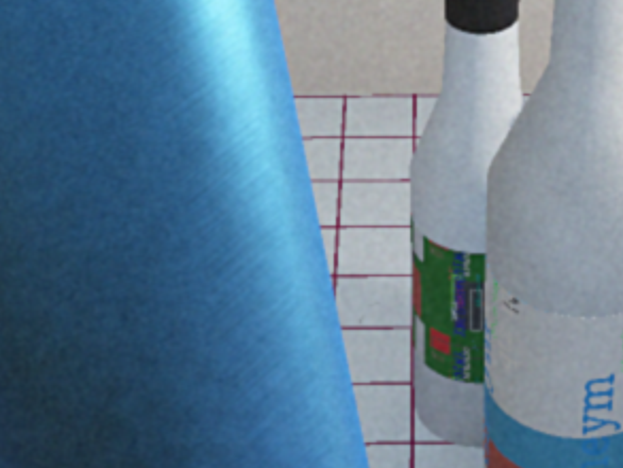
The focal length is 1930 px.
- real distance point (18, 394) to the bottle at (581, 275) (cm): 45.4
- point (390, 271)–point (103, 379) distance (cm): 70.8
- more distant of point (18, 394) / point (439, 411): point (439, 411)
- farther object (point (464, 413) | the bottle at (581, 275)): point (464, 413)
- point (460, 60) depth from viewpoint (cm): 76.8
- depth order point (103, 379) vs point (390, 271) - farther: point (390, 271)
